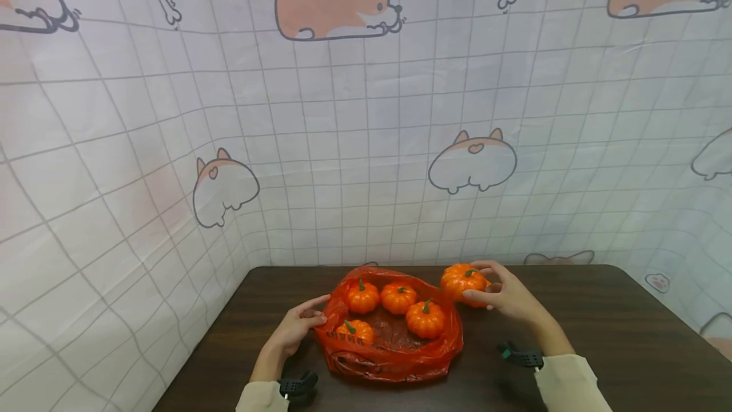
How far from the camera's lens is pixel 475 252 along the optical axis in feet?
2.724

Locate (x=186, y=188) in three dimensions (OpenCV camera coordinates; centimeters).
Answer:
(-32.3, -3.6, 51.1)

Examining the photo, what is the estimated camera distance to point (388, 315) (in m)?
0.642

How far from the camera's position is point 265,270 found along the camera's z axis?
33.85 inches

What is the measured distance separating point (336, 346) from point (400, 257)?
37.0 cm

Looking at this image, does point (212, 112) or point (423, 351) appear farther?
point (212, 112)

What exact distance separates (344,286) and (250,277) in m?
0.332

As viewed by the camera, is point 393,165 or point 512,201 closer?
point 393,165

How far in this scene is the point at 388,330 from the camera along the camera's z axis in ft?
1.999

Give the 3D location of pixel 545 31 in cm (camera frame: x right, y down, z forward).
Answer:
(34.6, -37.7, 55.2)

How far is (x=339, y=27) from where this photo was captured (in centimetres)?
54.0

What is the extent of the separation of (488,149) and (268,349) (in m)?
0.646

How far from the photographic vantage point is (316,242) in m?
0.800

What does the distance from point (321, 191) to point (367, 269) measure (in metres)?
0.240

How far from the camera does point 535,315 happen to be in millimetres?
450

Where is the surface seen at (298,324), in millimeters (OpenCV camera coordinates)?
(-133, 253, 552)

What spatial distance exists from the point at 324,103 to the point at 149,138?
32.6 centimetres

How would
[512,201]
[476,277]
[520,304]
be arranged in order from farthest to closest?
1. [512,201]
2. [476,277]
3. [520,304]

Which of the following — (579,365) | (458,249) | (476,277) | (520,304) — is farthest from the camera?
(458,249)

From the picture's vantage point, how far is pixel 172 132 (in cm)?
47.9

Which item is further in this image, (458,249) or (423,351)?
(458,249)

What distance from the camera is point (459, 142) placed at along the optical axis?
656 millimetres

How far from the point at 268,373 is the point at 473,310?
440mm
